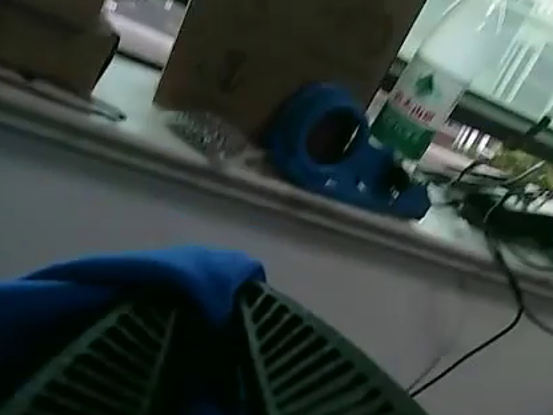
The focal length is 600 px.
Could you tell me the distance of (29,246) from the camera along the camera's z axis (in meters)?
0.48

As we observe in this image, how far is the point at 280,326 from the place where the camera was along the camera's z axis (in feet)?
0.36

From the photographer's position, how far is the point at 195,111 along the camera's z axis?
0.53 m

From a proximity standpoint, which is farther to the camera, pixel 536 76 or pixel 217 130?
pixel 536 76

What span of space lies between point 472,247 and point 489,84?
36.6cm

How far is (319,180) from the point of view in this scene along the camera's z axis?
1.694 ft

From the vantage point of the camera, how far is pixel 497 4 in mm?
570

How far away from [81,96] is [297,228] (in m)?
0.21

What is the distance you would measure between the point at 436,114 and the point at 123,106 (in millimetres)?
302

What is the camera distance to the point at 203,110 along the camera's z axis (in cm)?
53.2

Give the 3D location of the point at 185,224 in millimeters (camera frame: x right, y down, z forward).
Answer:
(-75, 14, 495)

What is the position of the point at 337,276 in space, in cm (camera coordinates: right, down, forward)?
(5.6, 6.3, 54.9)

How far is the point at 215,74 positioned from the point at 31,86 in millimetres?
151

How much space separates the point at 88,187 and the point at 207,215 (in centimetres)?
9.6

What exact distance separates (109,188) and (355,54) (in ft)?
0.80

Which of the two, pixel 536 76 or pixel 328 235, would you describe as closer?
pixel 328 235

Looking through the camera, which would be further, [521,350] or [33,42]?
[521,350]

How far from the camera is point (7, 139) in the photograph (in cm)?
43.5

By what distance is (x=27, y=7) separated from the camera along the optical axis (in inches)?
17.34

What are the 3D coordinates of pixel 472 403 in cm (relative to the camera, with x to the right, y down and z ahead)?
(21.0, 21.0, 66.0)

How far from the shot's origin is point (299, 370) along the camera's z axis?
0.10 m
